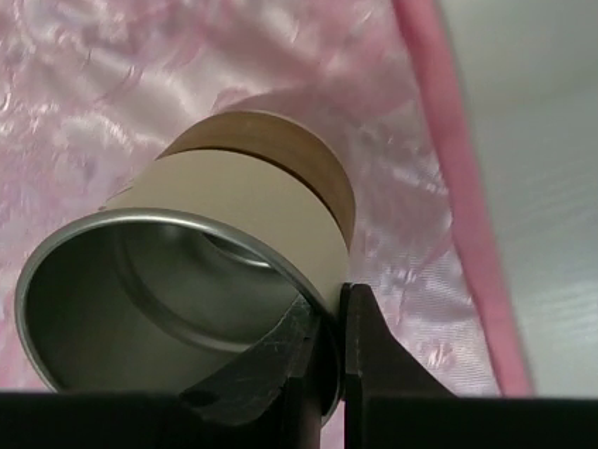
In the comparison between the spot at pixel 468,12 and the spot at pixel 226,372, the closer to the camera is the spot at pixel 226,372.
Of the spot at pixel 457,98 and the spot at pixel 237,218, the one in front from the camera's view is the spot at pixel 237,218.
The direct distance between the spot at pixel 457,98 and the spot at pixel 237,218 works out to 0.10 metres.
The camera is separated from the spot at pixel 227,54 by 0.19 metres.
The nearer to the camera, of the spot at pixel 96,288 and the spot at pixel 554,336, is the spot at pixel 96,288.
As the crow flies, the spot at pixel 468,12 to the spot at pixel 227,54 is 0.08 metres.
